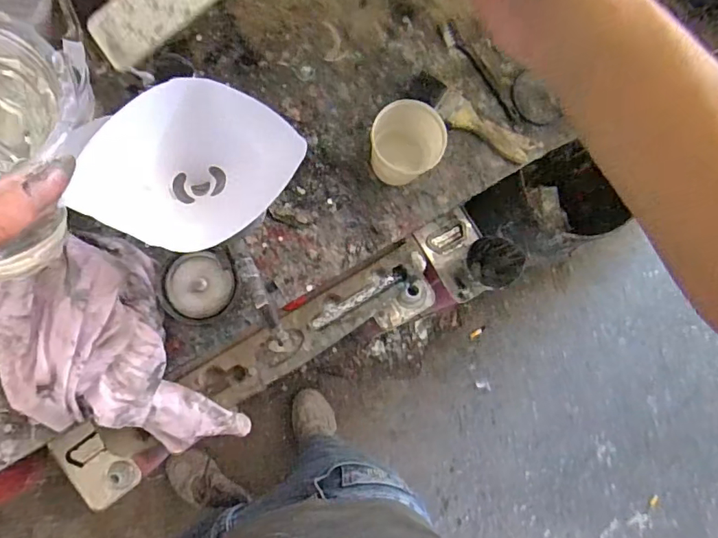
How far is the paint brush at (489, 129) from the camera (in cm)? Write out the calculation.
Opposite edges: (439, 98), (529, 159)
True size across the line of sight ≈ 15.7 cm
Apparent size = √((529 - 439)² + (159 - 98)²) = 109 px
Focal length ≈ 500 px
Depth = focal length × true size / apparent size = 500 × 15.7 / 109 = 72.0 cm
